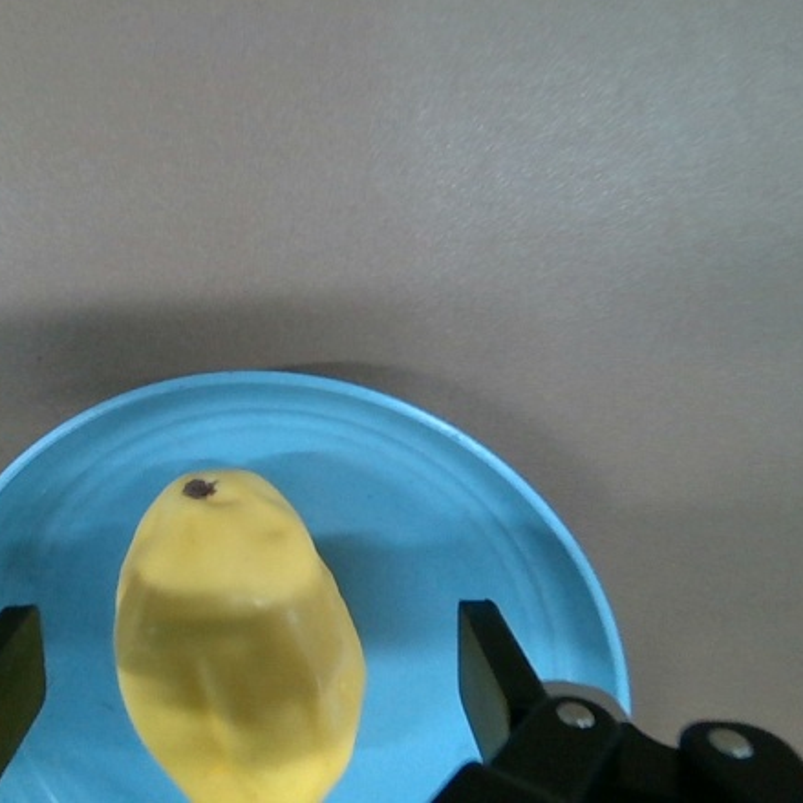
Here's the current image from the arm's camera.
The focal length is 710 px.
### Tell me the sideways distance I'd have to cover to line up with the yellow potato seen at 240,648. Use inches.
Just about 0.1 inches to the left.

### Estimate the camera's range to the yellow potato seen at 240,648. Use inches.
Somewhere near 6.3 inches.

